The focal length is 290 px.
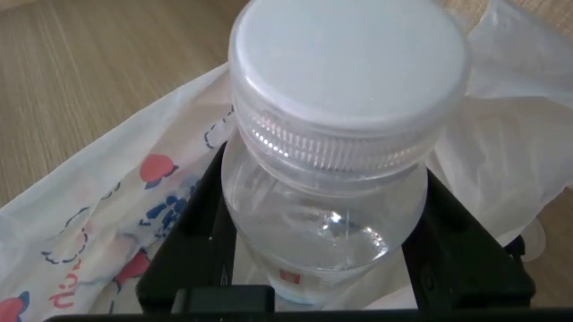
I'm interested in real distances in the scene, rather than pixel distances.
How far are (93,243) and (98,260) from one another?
0.014 m

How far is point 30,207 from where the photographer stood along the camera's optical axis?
0.175 metres

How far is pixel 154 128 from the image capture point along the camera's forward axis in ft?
0.655

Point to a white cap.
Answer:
[348,80]

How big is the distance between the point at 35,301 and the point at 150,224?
3.33 inches

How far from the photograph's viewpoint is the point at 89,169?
0.188 m

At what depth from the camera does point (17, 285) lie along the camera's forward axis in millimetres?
185

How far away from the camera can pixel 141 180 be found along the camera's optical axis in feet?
0.726

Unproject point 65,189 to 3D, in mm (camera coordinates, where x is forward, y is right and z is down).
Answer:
(184, -139, 18)

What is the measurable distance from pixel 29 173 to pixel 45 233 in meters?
0.129

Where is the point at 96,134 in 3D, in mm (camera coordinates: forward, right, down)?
(282, -184, -26)

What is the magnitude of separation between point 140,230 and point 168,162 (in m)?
0.065

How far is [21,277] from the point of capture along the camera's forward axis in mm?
185

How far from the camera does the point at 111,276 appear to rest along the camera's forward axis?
8.98 inches

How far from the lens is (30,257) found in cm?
18.5
